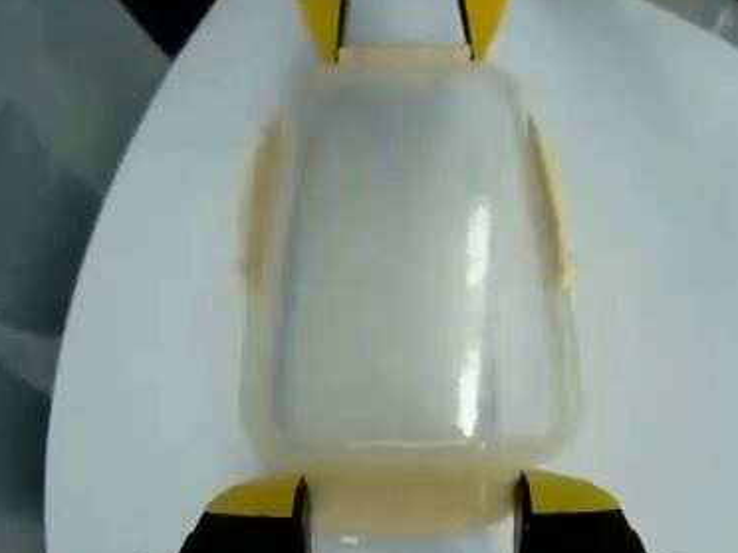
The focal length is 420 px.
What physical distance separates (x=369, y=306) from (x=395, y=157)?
7.4 centimetres

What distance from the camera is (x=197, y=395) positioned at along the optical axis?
191mm

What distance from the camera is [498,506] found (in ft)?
0.332

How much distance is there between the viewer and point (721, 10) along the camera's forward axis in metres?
1.932

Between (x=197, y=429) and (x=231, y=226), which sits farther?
(x=231, y=226)

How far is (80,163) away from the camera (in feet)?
0.764

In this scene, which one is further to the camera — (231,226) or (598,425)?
(231,226)

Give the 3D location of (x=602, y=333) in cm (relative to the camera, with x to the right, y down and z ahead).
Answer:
(13.0, 3.3, 20.9)

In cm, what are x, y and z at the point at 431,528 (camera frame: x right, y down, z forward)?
(1.6, 7.2, 10.4)

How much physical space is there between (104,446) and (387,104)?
235mm

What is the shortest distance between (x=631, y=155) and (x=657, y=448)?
0.211 meters

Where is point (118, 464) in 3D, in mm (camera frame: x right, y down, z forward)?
(-132, 96, 174)

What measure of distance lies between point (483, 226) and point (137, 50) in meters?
0.292

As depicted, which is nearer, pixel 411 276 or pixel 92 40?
pixel 411 276

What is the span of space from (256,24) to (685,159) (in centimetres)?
38.0

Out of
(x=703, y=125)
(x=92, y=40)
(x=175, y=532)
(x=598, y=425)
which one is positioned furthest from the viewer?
(x=703, y=125)

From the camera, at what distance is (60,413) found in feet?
0.595

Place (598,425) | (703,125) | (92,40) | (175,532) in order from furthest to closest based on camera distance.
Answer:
(703,125), (92,40), (598,425), (175,532)

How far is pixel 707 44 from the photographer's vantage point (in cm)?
36.8

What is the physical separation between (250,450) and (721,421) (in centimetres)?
28.0

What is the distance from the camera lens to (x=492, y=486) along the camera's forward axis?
0.340 feet

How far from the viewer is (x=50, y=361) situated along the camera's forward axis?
0.203 m

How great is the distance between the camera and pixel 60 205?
0.221 meters
